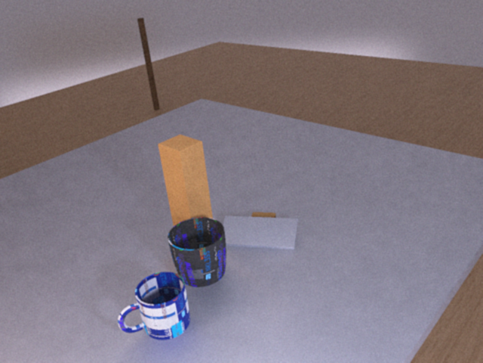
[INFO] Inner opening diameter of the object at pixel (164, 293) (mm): 74
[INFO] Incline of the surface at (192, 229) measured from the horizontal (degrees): 88
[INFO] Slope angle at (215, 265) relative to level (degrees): 85
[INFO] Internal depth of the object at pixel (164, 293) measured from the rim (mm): 67
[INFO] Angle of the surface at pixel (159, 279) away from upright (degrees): 0
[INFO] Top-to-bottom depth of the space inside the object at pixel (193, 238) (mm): 83
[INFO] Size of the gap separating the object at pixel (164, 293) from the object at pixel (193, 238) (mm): 43
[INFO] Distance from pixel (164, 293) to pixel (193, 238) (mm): 141
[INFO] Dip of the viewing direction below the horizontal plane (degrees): 28
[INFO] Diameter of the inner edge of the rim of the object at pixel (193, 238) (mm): 99
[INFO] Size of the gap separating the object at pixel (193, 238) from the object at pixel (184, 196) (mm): 6
